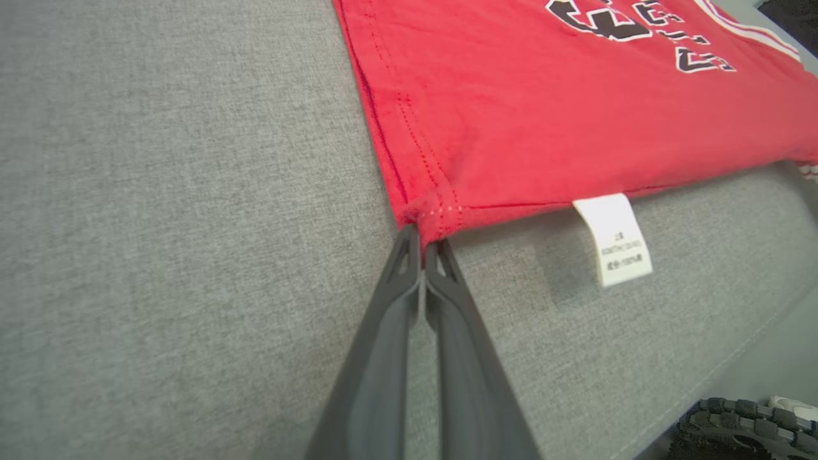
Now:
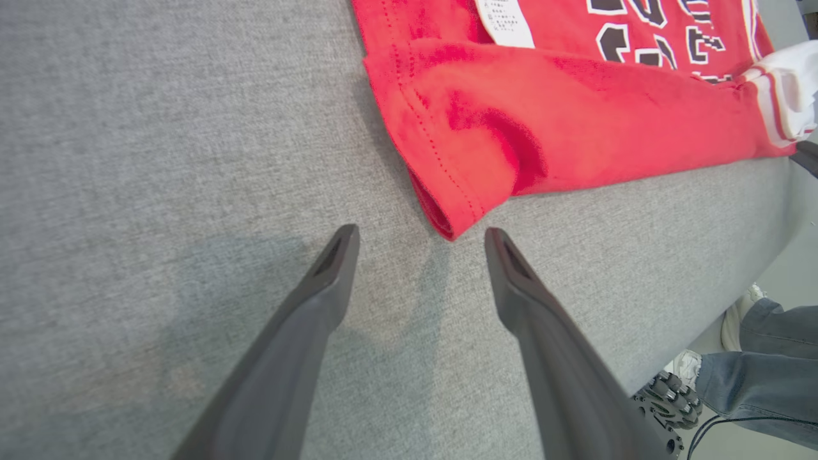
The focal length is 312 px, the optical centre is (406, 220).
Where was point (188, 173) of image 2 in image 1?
[211, 58]
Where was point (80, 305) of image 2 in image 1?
[108, 128]
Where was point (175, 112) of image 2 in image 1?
[210, 29]
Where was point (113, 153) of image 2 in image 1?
[163, 46]
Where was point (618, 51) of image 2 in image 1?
[570, 11]
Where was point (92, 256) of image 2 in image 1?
[129, 99]
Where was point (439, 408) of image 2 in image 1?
hidden
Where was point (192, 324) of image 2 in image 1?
[190, 150]
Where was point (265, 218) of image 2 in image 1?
[264, 87]
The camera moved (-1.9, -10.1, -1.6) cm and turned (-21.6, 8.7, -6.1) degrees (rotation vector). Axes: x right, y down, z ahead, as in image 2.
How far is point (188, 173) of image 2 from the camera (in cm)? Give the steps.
Match in image 1: (211, 58)
Lens distortion: small
Corrected for the turn = (211, 58) rotated by (21.6, -8.7, 6.1) degrees = (71, -227)
Parallax in y = -227 - 173 = -400 px
Pixels from centre = -227 - 220 = -447 px
Depth = (focal length * move down - pixels from centre * move ahead) / parallax = (312 * (-10.1) - (-447) * (-1.6)) / (-400) = (-3151.2 - 715.2) / (-400) = -3866.4 / (-400) = 9.7 cm
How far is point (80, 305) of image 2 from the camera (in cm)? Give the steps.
Match in image 1: (108, 128)
Lens distortion: too large to triangulate
Depth ≈ 8.4 cm
